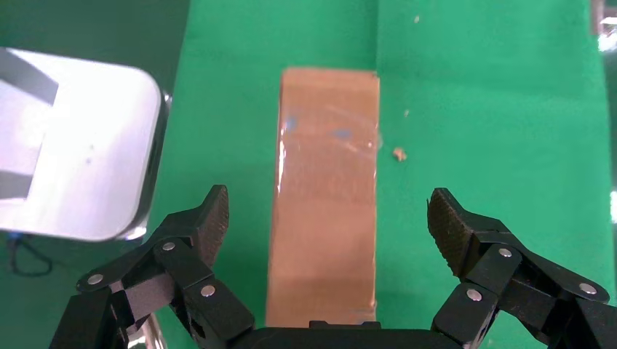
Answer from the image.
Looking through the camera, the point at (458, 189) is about 368 millimetres away.
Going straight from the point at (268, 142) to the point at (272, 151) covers 12 millimetres.
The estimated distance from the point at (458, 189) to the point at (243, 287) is 268 millimetres.
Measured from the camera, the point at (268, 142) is 369 millimetres away.
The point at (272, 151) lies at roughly 367 millimetres from the camera.
